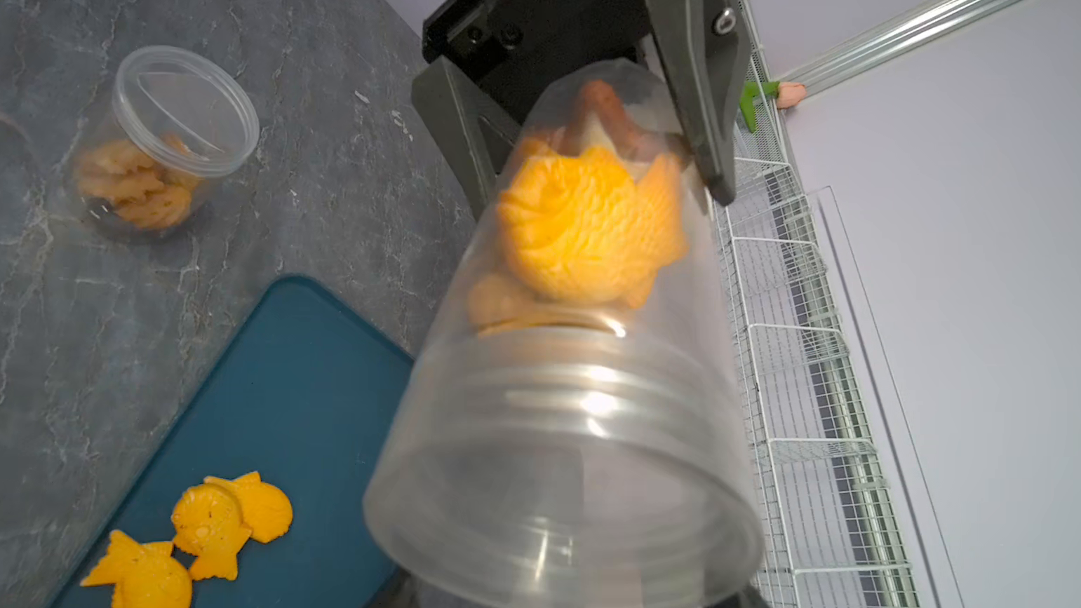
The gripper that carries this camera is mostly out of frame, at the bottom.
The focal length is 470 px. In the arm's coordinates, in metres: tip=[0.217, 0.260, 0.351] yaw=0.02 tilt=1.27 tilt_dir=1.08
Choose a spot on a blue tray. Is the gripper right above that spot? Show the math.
Blue tray: pixel (292, 407)
Going straight down, the gripper lands at: (563, 596)
Offset right in the picture ~ 0.098 m, after correcting for the viewing angle (in raw pixels, the point is left of the landing spot)
Offset up in the picture ~ 0.134 m
Picture right, in the arm's axes = (cos(yaw), sin(yaw)) = (cos(0.02), sin(0.02)) = (1.000, 0.020)
Picture up, in the arm's axes = (-sin(yaw), cos(yaw)) = (-0.020, 1.000)
Move = offset right * picture right + offset up * picture up = 0.098 * (1.000, 0.020) + 0.134 * (-0.020, 1.000) = (0.095, 0.136) m
New position = tip + move = (0.217, 0.260) + (0.095, 0.136) = (0.312, 0.396) m
Length of the move = sqrt(0.095**2 + 0.136**2) = 0.166 m
Lined up (within 0.02 m)? 0.166 >= 0.02, so no
